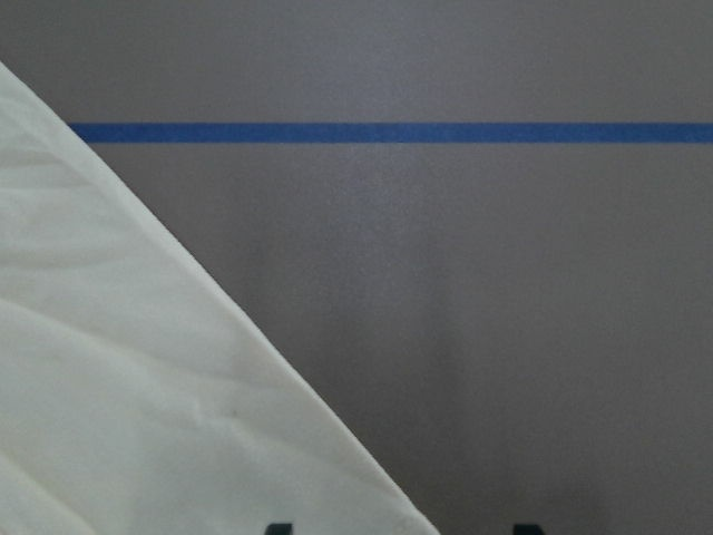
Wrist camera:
pixel (x=13, y=186) z distance from camera = 209 mm
camera-nearest of pixel (x=693, y=485) and pixel (x=595, y=183) = Pixel (x=693, y=485)
pixel (x=408, y=44)/pixel (x=617, y=344) closer to camera = Pixel (x=617, y=344)
farther one between pixel (x=375, y=100) and pixel (x=654, y=412) = Pixel (x=375, y=100)
straight-line distance pixel (x=693, y=485) to pixel (x=375, y=100) = 185 mm
